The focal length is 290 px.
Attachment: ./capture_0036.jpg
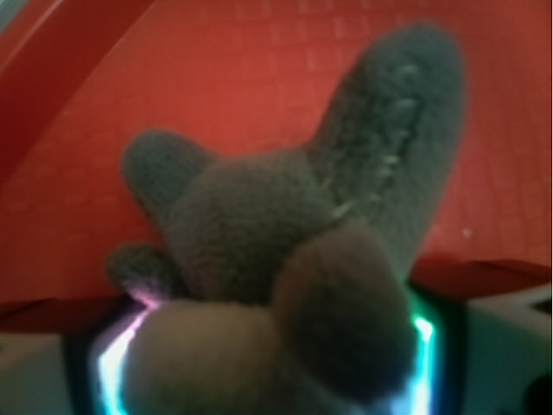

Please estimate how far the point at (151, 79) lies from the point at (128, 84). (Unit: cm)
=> 0.7
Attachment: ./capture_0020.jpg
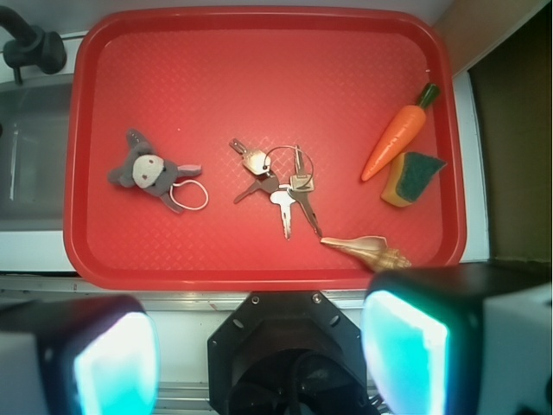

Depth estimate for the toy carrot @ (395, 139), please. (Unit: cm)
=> 28.5
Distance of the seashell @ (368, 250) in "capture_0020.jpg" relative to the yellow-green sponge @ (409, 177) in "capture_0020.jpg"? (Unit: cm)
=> 8.4
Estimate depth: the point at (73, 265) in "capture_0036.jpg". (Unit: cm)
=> 7.8
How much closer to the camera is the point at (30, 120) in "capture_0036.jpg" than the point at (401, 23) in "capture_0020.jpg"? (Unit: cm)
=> 23.0
